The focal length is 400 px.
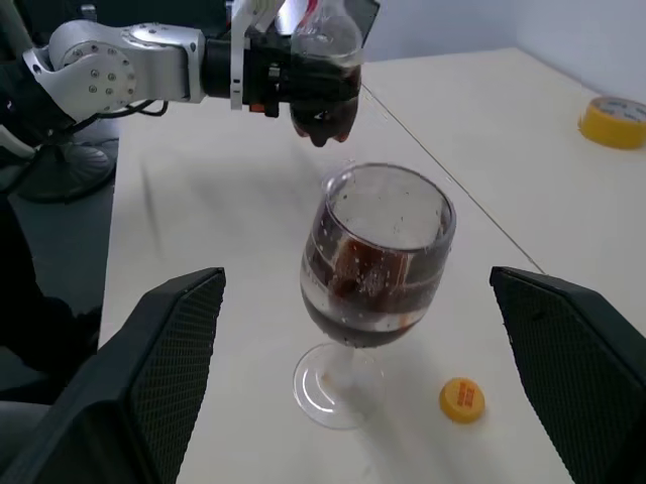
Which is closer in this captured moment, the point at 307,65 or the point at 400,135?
the point at 307,65

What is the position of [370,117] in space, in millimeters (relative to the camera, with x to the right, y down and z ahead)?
(78, -186, 595)

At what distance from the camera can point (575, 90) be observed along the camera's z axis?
2.268 feet

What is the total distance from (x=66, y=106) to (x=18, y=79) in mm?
36

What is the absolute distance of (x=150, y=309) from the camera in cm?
7.1

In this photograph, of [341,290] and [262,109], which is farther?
[262,109]

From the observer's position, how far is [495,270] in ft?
0.339

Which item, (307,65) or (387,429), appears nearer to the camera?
(387,429)

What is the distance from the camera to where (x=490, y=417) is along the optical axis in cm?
27.3

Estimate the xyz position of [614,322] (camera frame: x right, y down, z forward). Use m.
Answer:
(0.051, 0.014, 0.068)

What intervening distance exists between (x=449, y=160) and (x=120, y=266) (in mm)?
403

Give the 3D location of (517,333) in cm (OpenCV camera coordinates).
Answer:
(4.6, 2.1, 9.1)

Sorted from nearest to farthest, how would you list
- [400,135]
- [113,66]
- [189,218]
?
[113,66] < [189,218] < [400,135]

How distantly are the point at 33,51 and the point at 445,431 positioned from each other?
0.426 m

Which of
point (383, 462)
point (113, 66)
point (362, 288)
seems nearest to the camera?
point (362, 288)

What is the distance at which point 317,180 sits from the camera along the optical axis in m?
0.466

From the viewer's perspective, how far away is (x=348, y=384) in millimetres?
288

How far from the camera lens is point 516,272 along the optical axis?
9.4cm

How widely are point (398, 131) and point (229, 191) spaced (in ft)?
0.864

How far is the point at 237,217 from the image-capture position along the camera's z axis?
41.6cm

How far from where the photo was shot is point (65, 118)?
0.333 m

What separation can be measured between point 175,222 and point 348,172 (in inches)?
10.82

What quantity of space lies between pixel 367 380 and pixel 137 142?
430mm
